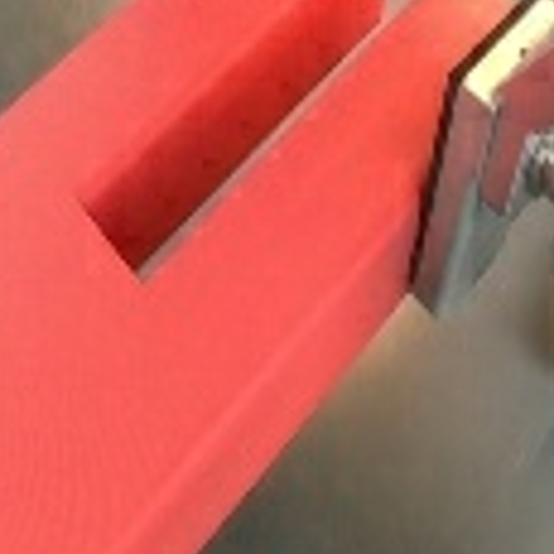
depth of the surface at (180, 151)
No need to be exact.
It's about 14 cm away.
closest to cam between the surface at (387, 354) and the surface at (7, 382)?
That's the surface at (7, 382).
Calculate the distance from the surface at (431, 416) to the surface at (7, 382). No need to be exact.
Around 13 cm.
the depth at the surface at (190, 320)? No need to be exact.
Roughly 12 cm from the viewpoint.
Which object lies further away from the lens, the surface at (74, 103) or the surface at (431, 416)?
Probably the surface at (431, 416).
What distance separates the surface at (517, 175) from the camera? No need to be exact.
It's about 11 cm away.
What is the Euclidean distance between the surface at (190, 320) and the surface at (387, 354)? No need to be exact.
About 11 cm, straight-line.
